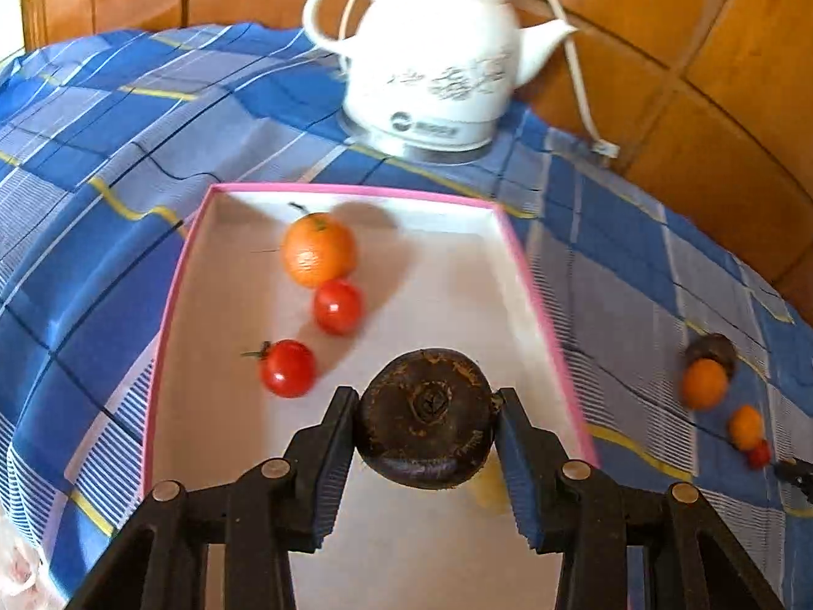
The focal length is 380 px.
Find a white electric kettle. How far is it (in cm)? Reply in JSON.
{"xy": [439, 50], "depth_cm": 23.6}
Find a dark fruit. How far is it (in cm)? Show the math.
Position in the image: (425, 417)
Edge pixels: (362, 395), (493, 439)
Size in the image = √((493 - 362)² + (439 - 395)²) = 138 px
Real size ≈ 4.0 cm
Depth = focal length × real size / size in the image = 380 × 4.0 / 138 = 11.0 cm
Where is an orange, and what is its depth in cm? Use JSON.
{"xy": [705, 378], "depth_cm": 21.4}
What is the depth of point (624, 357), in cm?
23.6
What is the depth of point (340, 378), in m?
0.175
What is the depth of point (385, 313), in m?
0.204
